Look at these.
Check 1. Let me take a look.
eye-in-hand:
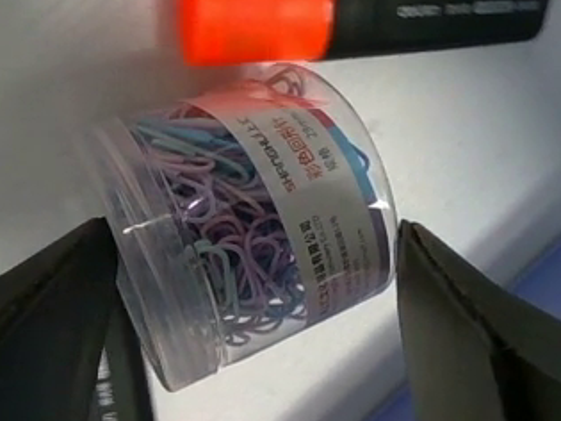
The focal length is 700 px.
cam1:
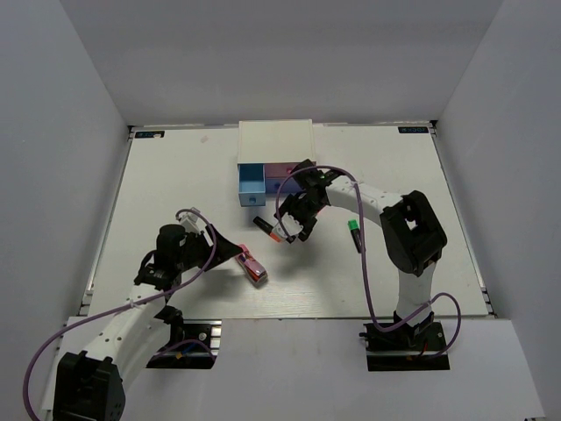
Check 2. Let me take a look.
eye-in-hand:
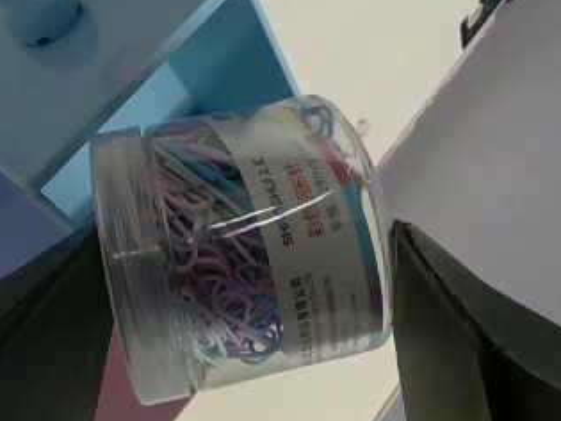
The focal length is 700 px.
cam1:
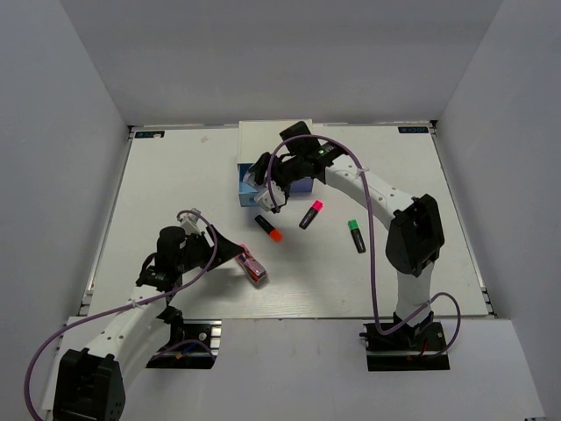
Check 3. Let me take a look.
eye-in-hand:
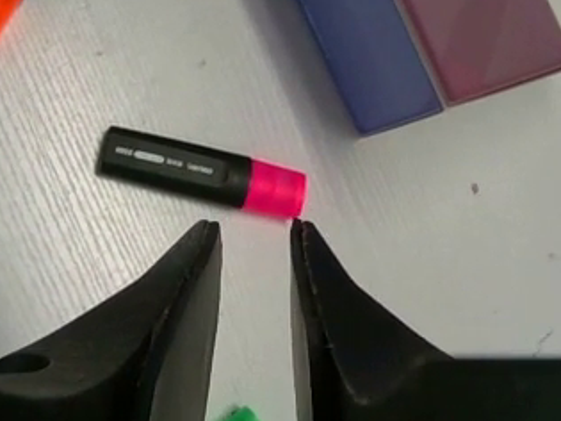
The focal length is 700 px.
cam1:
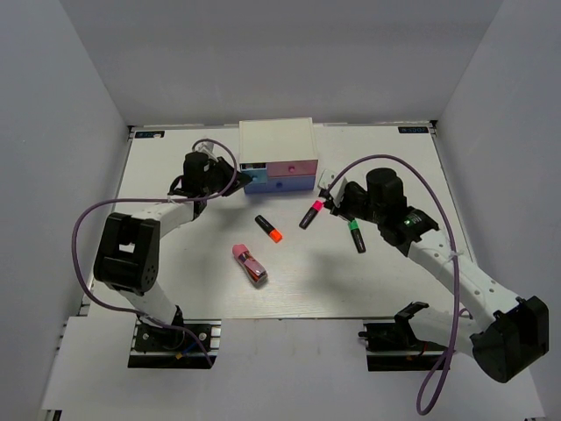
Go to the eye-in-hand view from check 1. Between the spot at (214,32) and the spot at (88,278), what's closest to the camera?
the spot at (88,278)
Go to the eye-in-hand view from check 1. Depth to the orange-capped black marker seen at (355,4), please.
0.160 meters
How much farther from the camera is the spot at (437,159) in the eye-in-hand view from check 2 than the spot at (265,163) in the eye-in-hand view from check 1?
0.509 meters
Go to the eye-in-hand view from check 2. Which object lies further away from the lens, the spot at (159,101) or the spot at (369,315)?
the spot at (159,101)
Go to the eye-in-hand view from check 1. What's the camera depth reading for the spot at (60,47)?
0.154 meters
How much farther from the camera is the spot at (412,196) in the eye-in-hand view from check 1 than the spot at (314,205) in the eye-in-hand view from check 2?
0.090 meters
